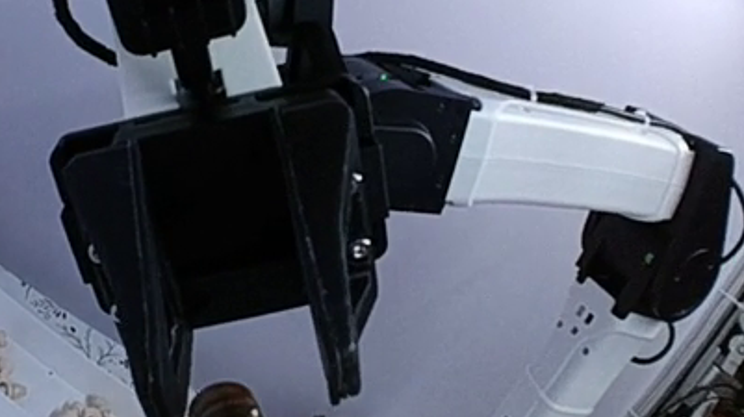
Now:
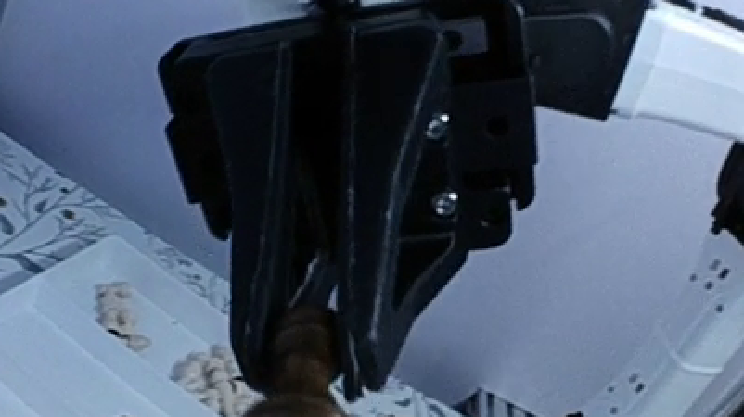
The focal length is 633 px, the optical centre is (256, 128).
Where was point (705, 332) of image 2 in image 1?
[571, 375]
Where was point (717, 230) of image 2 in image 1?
[581, 279]
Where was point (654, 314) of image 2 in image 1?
[526, 364]
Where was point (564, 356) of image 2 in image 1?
[439, 407]
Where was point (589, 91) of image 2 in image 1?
moved
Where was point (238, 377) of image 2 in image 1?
out of view
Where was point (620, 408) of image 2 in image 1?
out of view
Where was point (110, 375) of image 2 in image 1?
out of view
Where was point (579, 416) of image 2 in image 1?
out of view
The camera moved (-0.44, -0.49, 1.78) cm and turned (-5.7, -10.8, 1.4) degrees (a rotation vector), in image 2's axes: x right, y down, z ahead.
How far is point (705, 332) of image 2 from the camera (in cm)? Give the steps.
Same point in image 1: (571, 375)
Lens distortion: too large to triangulate
Depth by eye ≈ 33.4 cm
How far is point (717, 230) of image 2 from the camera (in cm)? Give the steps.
Same point in image 1: (581, 279)
Lens distortion: too large to triangulate
Depth by eye ≈ 34.7 cm
